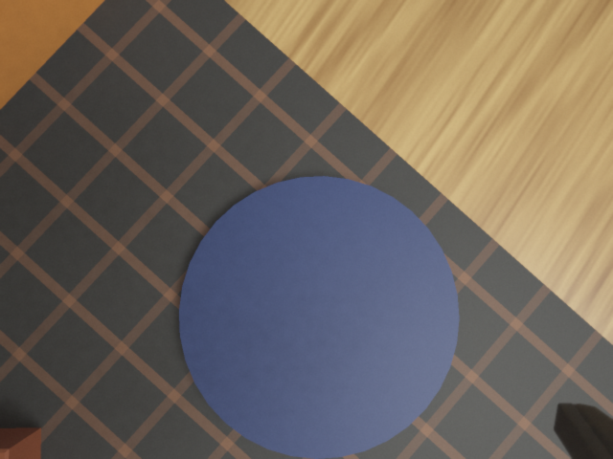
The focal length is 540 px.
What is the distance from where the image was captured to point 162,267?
18.1 cm

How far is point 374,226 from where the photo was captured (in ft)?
0.593

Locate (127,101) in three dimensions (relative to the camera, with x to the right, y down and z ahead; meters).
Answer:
(-0.061, -0.044, 0.185)

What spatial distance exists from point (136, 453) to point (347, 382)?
0.240 feet

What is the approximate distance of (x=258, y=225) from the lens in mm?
179

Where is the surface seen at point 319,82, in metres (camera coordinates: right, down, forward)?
(0.004, -0.051, 0.188)

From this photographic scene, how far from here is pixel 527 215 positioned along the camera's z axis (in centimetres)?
18.7

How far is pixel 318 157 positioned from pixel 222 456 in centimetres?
10.5

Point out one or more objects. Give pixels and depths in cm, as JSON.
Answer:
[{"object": "coaster", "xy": [319, 317], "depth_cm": 17.8}]

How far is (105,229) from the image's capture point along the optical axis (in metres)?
0.182

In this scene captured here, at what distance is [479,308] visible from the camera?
0.605 feet

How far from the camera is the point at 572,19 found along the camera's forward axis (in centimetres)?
19.3

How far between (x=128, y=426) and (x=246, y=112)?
4.41 inches

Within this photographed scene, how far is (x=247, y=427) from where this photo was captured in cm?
17.5

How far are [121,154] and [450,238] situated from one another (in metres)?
0.116

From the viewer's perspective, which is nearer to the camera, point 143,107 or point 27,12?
point 27,12
